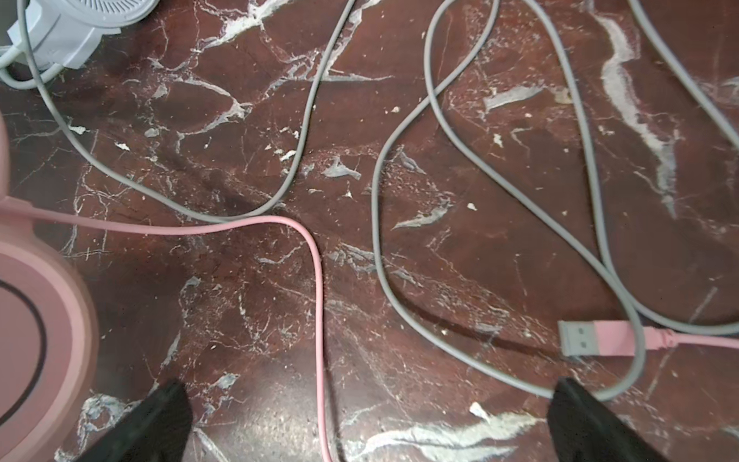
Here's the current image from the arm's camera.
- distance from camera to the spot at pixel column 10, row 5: 31.5cm.
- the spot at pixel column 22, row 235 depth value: 14.4cm.
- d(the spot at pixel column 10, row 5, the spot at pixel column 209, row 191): 28.3cm.
